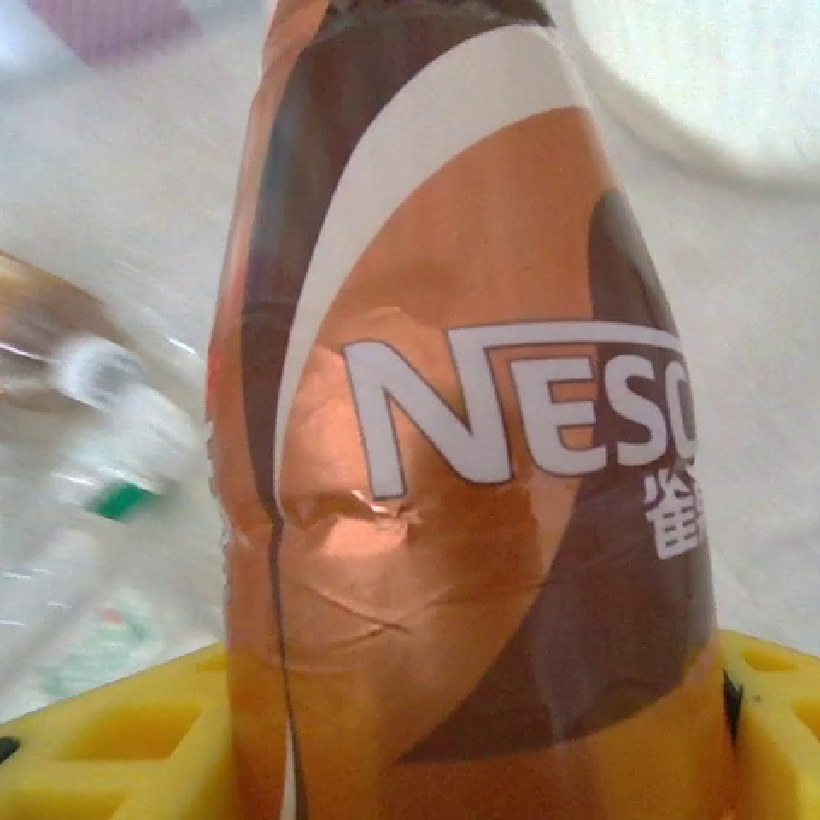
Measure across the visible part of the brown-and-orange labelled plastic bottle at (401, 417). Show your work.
True span ~ 5.0 cm
Edges: (211, 433), (689, 394)
Span in the image = sqrt((689 - 211)**2 + (433 - 394)**2) = 480 px
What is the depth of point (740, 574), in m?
0.238
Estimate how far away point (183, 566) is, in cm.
29.8
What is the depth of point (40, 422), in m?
0.333
